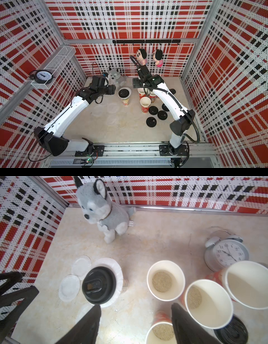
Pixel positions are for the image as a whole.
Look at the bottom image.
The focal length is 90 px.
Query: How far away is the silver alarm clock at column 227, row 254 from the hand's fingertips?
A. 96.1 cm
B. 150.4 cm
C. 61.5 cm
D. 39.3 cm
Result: D.
